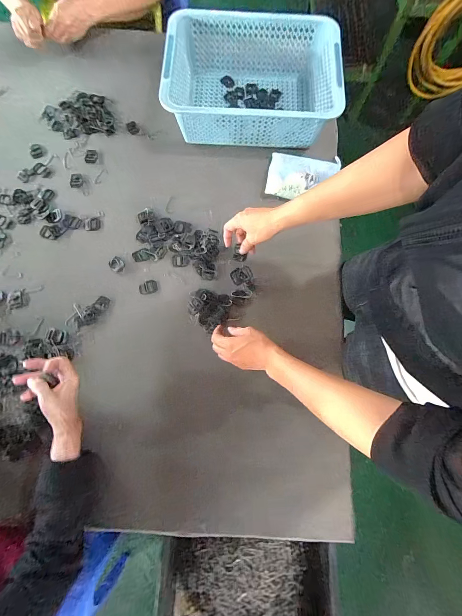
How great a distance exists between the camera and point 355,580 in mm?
1206

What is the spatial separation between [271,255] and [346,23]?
212.3 centimetres

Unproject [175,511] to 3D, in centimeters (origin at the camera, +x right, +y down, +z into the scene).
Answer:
(-10.2, 37.2, 49.2)

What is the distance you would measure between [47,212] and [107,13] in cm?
58.8

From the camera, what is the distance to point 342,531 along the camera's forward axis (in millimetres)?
481

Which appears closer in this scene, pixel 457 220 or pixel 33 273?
pixel 457 220

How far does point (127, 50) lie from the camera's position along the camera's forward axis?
71.9 centimetres

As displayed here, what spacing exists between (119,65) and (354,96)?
4.013ft

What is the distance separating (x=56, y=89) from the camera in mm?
739

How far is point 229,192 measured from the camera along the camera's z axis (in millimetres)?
656

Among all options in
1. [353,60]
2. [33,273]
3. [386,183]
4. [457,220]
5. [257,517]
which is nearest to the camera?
[457,220]

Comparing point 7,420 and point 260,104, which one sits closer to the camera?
point 7,420

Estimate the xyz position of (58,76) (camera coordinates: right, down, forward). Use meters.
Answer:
(-0.468, -0.628, 0.731)

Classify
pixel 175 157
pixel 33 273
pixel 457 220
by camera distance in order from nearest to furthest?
pixel 457 220 → pixel 33 273 → pixel 175 157

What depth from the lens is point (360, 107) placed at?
143.7cm

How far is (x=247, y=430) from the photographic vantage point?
528 millimetres

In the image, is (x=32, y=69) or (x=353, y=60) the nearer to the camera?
(x=32, y=69)

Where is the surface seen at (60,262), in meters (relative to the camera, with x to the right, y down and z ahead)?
(-0.381, -0.102, 0.602)

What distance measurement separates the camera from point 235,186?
65.9 centimetres

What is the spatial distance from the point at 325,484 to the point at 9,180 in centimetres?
96.0

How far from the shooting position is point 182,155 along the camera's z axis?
0.667m

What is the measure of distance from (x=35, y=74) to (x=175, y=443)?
39.75 inches

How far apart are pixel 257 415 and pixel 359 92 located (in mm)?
1670
